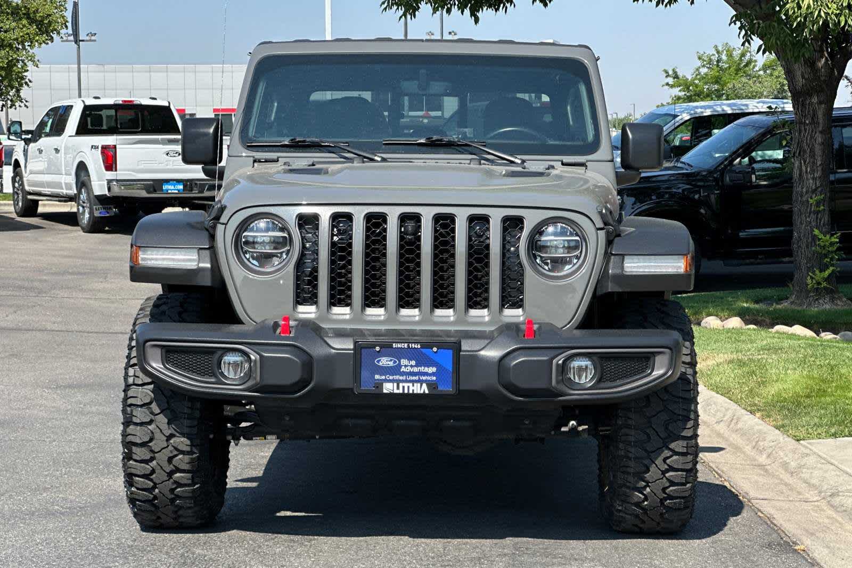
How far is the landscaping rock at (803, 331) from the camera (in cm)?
1157.0
